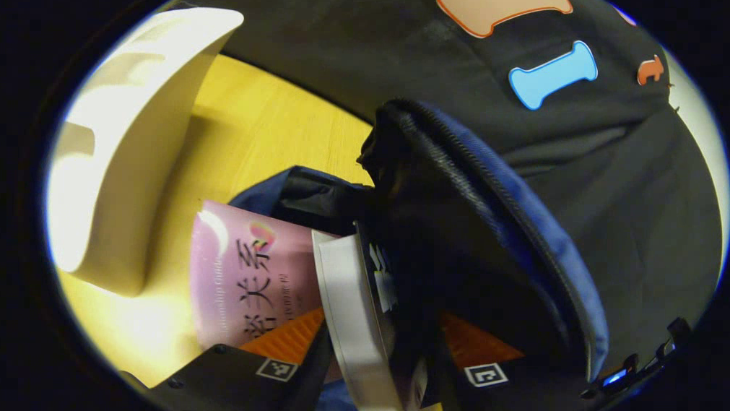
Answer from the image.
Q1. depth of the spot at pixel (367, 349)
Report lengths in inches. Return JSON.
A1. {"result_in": 3.5}

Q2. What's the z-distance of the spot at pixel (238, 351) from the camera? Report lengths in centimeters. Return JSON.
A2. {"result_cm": 6.3}

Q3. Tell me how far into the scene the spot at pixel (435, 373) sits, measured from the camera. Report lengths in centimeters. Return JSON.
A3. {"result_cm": 7.5}

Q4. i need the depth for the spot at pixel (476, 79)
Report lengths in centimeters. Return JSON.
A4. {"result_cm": 37.6}

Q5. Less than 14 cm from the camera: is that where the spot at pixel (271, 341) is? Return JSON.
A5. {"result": true}

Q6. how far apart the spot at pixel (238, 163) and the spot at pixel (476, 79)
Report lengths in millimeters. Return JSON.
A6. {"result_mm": 471}

